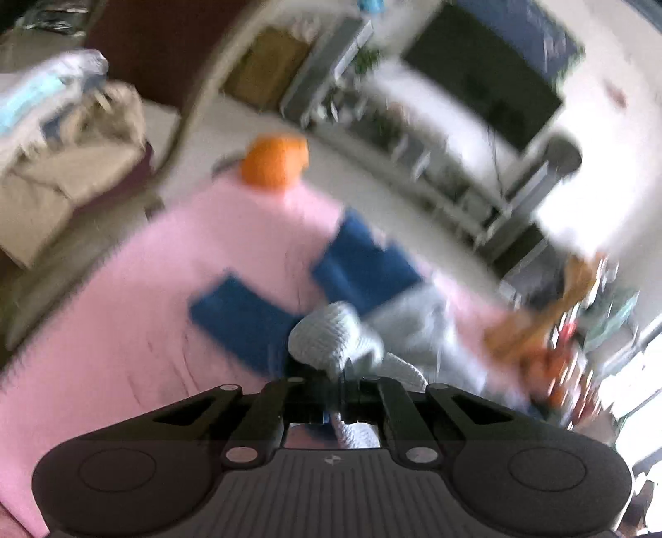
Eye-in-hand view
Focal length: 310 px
**Question:** What's the spatial distance between the spot at (401, 103) and the pink cloth at pixel (124, 331)? Reply in plain English.
**Answer:** Taking depth into account, the spot at (401, 103) and the pink cloth at pixel (124, 331) are 2.275 m apart.

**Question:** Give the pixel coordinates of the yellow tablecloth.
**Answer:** No yellow tablecloth in view, so I can't say.

**Question:** Do you have the garment in sight? Return a boolean.
**Answer:** True

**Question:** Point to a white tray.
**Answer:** This photo doesn't show any white tray.

